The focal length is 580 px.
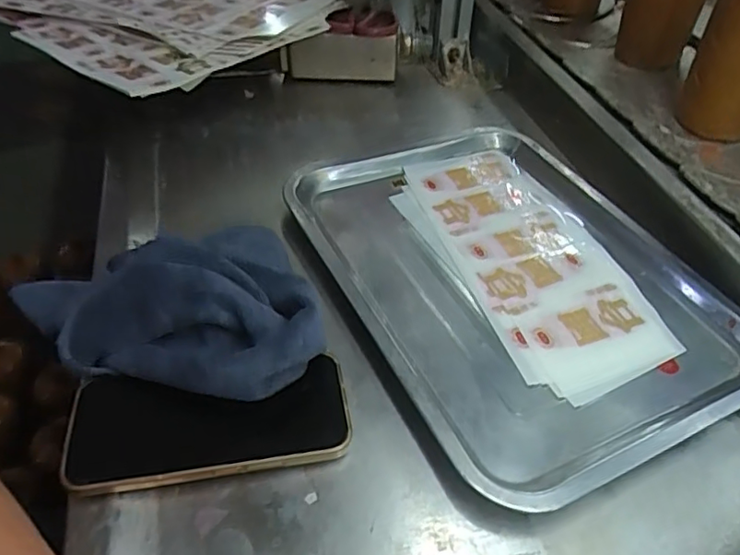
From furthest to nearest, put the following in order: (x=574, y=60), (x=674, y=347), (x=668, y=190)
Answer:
1. (x=574, y=60)
2. (x=668, y=190)
3. (x=674, y=347)

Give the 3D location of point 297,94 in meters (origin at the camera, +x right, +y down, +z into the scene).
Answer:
(-0.086, -0.218, 0.695)

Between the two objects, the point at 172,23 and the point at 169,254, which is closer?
the point at 169,254

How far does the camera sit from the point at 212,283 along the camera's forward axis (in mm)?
366

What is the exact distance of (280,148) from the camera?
0.63 m

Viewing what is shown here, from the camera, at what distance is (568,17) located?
81.1 centimetres

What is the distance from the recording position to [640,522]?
0.33m

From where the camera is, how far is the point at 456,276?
0.46 meters

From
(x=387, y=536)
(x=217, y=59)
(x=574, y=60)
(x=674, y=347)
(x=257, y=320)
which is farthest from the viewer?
(x=574, y=60)

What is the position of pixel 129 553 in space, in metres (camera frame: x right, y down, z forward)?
(-0.123, 0.141, 0.302)

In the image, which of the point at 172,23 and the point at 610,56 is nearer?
the point at 172,23

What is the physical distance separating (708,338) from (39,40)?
652mm

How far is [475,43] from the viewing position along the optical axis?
2.702 ft

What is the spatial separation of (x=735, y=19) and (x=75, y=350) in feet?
2.02

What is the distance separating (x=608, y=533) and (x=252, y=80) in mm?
601

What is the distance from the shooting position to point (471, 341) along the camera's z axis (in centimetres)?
41.6

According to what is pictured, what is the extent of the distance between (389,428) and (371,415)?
1.4cm

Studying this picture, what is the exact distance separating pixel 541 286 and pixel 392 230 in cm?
13.3

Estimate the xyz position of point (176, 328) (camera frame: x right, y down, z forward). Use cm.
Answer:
(-11.8, 3.1, 35.9)

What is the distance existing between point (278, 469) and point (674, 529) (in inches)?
8.97

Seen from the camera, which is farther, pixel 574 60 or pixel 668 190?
pixel 574 60

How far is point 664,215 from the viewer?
50.8 centimetres

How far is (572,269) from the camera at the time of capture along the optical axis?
0.47 m
